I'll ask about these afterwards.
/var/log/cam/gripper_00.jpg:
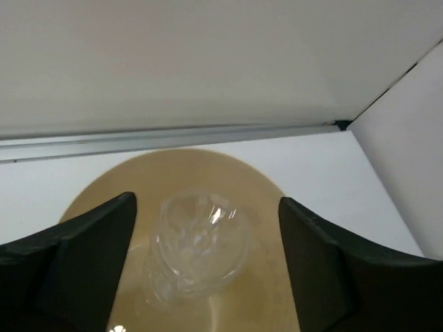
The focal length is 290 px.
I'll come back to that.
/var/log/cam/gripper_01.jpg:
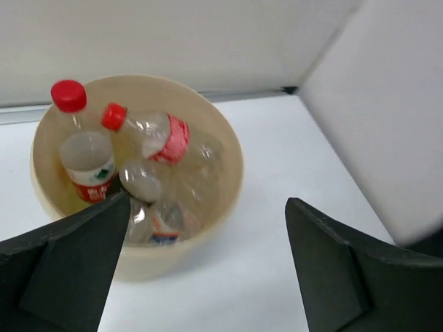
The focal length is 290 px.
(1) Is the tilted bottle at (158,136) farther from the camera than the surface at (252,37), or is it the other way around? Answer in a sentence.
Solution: Between the tilted bottle at (158,136) and the surface at (252,37), the one lying at greater depth is the surface at (252,37).
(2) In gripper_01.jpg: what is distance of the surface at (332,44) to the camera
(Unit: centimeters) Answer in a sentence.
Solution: The camera is separated from the surface at (332,44) by 77.9 cm.
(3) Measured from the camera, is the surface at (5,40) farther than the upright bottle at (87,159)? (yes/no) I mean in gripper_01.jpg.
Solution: yes
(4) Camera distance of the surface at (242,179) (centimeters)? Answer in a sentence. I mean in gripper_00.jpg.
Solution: The surface at (242,179) is at a depth of 29.8 cm.
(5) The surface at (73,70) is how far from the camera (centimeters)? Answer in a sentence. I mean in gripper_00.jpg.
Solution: The surface at (73,70) sits 39.8 cm from the camera.
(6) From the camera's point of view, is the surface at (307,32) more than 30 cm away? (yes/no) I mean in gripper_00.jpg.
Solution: yes
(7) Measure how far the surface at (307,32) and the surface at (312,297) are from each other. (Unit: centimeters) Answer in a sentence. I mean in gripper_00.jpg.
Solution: Going straight from the surface at (307,32) to the surface at (312,297) covers 45.4 cm.
